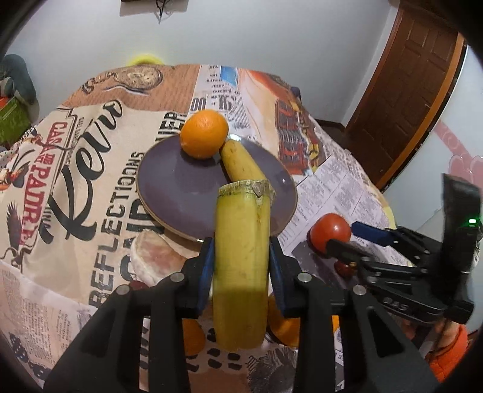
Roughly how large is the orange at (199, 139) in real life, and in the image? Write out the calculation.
True span ~ 6.5 cm
Edges: (189, 155), (218, 112)
Apparent span = sqrt((218 - 189)**2 + (155 - 112)**2) = 52 px
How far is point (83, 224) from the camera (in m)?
0.14
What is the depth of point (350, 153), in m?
1.67
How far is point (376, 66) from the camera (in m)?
1.22
